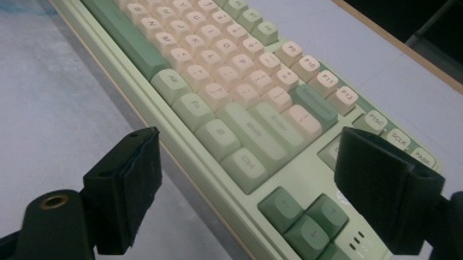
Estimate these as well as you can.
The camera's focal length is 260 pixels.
Operator: How much is the width of the green key at pixel (280, 210)?
Robot: roughly 0.7in
Operator: Next, the distance between the green key at pixel (280, 210) and the keyboard at pixel (248, 105).
Robot: roughly 2.8in
Operator: what is distance of the keyboard at pixel (248, 105) to the camera
Robot: roughly 6.7in
